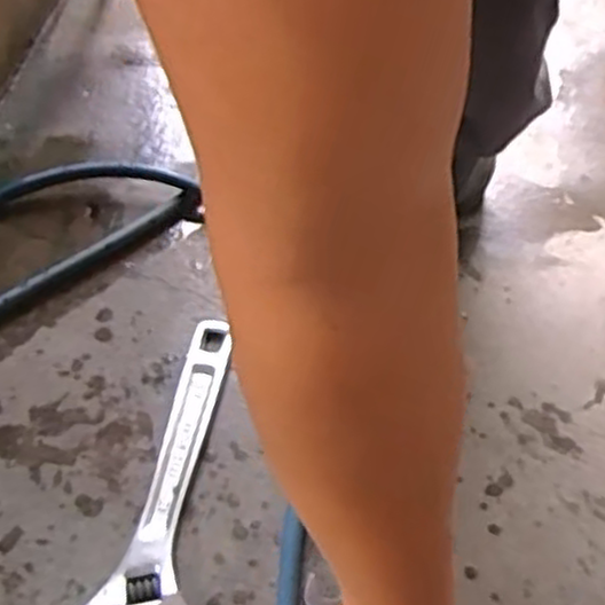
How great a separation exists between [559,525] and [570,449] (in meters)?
0.07

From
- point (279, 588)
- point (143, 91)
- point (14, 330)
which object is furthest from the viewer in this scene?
point (143, 91)

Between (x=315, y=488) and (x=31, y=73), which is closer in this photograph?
(x=315, y=488)

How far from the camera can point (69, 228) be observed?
0.78 m

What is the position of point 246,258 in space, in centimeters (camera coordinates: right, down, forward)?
(-1.7, -1.3, 26.5)

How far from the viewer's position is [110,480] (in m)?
0.61

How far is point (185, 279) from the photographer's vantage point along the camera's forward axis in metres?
0.74

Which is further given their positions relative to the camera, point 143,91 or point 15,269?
point 143,91

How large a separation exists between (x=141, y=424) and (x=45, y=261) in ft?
0.65

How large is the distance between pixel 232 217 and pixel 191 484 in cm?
38.4

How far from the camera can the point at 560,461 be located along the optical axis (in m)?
0.62

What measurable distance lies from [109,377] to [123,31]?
483mm

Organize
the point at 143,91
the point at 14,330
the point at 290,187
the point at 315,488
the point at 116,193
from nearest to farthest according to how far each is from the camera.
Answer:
the point at 290,187 < the point at 315,488 < the point at 14,330 < the point at 116,193 < the point at 143,91

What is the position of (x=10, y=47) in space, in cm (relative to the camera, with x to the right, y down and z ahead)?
(-30.8, -26.8, 93.0)

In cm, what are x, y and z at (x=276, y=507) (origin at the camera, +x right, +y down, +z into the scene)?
(-1.9, 14.9, 59.7)

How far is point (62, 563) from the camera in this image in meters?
0.57

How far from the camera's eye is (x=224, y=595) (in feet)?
1.82

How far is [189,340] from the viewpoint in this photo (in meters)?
0.69

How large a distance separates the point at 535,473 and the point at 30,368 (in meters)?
0.41

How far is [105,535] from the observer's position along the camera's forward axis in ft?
1.92

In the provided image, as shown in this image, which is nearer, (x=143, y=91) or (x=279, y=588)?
(x=279, y=588)

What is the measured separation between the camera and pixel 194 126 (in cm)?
25.2

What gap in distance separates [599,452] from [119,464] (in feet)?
1.20
